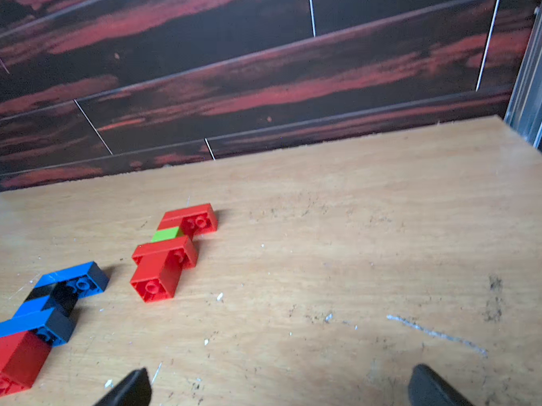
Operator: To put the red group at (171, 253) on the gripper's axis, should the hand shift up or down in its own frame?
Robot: down
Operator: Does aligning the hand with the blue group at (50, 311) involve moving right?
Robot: no
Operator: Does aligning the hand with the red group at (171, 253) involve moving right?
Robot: no
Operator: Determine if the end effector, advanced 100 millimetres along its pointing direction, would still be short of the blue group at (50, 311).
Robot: yes
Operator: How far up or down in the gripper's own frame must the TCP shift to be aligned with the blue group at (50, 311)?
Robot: down 9.8 centimetres
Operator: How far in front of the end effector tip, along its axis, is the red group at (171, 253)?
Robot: 18.7 centimetres
